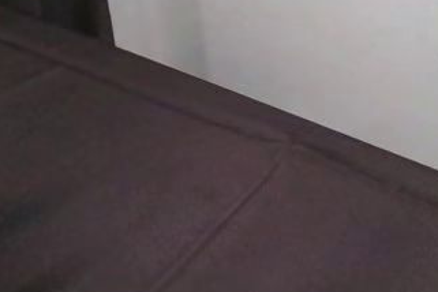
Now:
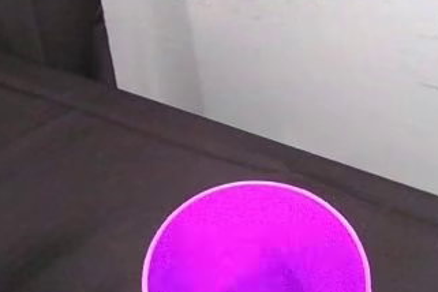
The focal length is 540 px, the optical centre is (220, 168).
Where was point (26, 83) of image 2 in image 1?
[13, 35]
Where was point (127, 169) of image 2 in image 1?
[112, 131]
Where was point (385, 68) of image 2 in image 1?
[402, 37]
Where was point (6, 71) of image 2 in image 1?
out of view
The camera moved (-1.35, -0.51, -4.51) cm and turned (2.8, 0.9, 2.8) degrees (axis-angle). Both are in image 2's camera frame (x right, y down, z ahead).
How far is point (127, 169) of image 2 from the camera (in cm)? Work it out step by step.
Same point in image 1: (112, 131)
Lens distortion: small
Corrected for the turn = (112, 131) rotated by (-2.8, -0.9, -2.8) degrees = (102, 163)
Disparity in x = 102 − 127 = -25 px
Pixels from centre = 102 − 220 = -118 px
Depth = (focal length × move right − pixels from centre × move ahead) / disparity = (540 × (-1.35) − (-118) × (-4.51)) / (-25) = (-729 − 532.18) / (-25) = -1261.18 / (-25) = 50.4 cm
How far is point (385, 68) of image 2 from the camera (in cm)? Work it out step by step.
Same point in image 1: (402, 37)
Lens distortion: small
Corrected for the turn = (402, 37) rotated by (-2.8, -0.9, -2.8) degrees = (385, 57)
Disparity in y = 57 − 68 = -11 px
Pixels from centre = 57 − 168 = -111 px
Depth = (focal length × move down − pixels from centre × move ahead) / disparity = (540 × (-0.51) − (-111) × (-4.51)) / (-11) = (-275.4 − 500.61) / (-11) = -776.01 / (-11) = 70.5 cm
